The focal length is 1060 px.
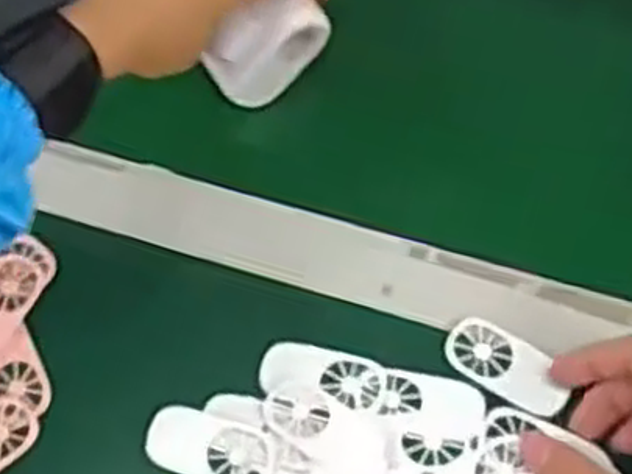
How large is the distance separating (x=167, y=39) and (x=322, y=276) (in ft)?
0.47

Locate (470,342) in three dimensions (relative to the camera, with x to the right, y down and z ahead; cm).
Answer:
(7.3, 5.0, 50.9)

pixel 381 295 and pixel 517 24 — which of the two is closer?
pixel 381 295

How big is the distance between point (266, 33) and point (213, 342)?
0.16 m

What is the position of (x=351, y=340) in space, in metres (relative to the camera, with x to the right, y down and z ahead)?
(0.017, 0.049, 0.509)

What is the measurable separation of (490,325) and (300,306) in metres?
0.09

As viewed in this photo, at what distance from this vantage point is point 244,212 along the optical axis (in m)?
0.53

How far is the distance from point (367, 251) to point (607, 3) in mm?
254

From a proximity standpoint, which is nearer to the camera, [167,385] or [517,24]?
[167,385]

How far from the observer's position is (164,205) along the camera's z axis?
0.53 meters

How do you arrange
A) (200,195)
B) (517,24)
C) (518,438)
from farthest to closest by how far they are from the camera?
(517,24) > (200,195) > (518,438)

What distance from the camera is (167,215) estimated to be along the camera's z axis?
20.45 inches

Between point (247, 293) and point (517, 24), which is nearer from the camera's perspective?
point (247, 293)

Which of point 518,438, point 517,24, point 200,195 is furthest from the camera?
point 517,24

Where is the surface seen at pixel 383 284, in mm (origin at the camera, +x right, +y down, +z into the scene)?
(33, 23, 523)

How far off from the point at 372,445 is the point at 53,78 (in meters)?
0.21

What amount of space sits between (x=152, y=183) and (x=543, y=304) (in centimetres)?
20.6

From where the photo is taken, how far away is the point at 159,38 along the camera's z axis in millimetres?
448

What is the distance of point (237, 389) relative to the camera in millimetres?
498

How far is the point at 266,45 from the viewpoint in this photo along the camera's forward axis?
0.54 meters

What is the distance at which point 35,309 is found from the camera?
510mm

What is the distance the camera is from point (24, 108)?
1.246 feet

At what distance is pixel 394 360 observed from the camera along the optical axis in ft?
1.66
